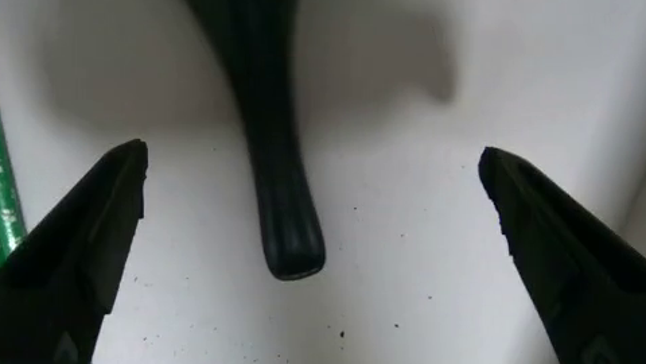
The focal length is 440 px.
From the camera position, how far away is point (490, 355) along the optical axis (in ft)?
0.70

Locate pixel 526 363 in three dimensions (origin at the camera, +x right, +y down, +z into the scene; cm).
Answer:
(9.5, 8.5, 21.8)

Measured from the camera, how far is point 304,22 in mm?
140

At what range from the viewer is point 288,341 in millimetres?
186

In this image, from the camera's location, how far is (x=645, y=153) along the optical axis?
0.18 metres

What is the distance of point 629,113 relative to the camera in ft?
0.58

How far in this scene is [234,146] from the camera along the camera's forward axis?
6.05 inches

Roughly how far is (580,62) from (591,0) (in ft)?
0.07

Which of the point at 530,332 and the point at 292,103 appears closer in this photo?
the point at 292,103

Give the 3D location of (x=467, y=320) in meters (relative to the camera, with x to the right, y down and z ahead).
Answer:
(0.064, 0.062, 0.205)

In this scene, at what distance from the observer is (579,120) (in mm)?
175

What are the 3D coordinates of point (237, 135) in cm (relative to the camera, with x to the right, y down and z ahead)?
(-3.0, -1.6, 15.2)

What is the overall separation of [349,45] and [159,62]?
0.205ft

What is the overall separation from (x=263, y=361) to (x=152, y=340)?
4.7 centimetres

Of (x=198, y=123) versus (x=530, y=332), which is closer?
(x=198, y=123)

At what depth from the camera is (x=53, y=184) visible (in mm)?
142

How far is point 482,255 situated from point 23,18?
0.19 metres

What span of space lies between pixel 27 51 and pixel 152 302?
0.10 meters

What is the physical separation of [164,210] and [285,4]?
0.08m

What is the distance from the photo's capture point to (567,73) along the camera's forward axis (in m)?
0.17

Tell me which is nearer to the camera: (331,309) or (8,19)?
(8,19)
